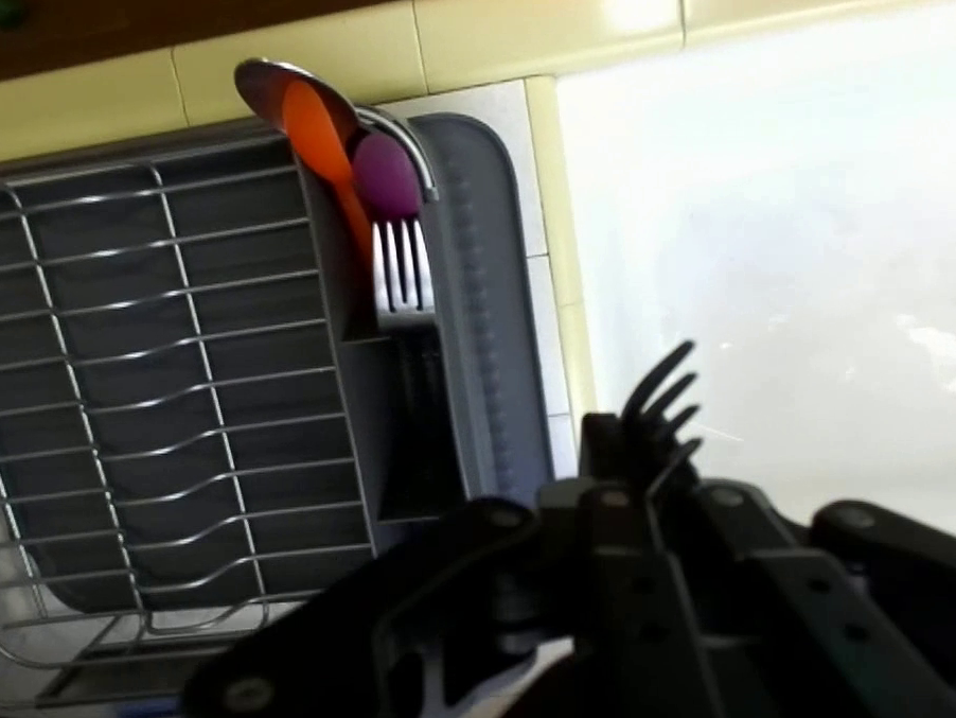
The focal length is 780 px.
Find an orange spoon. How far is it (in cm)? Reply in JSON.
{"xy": [310, 128], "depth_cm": 32.5}
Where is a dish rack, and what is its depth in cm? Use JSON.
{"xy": [136, 378], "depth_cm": 50.0}
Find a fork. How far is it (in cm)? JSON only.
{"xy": [404, 290], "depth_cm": 34.7}
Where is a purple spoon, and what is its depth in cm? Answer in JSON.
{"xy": [385, 173], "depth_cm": 32.9}
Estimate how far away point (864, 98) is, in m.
0.617
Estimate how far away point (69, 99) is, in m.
0.497
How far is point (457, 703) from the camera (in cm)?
11.4
